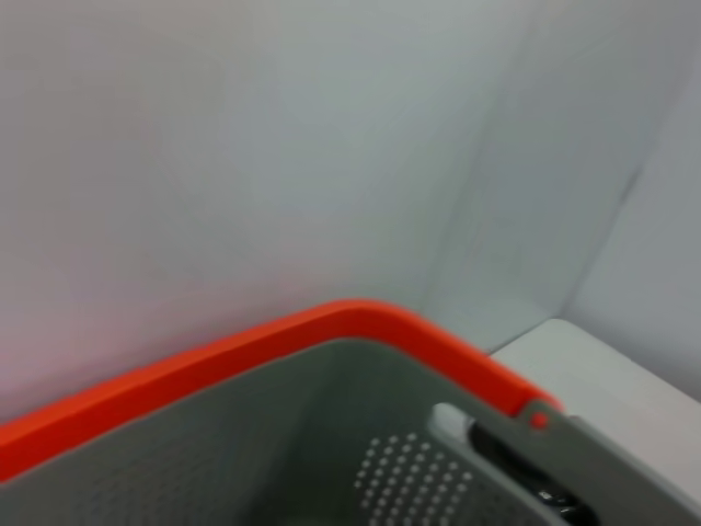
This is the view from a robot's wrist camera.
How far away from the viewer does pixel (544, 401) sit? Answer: 0.369 metres
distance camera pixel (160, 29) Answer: 0.256 metres
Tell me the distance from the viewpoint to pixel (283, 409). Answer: 0.401 metres
